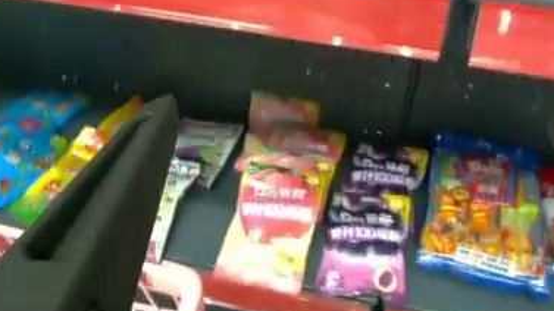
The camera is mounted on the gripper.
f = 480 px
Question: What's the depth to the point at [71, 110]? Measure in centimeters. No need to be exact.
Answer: 82

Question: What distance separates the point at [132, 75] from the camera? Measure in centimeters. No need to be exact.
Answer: 82

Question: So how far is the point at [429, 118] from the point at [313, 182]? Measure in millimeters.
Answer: 215

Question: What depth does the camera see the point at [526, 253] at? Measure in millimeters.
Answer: 574

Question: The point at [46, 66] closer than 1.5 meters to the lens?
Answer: yes

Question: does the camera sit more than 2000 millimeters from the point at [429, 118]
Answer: no

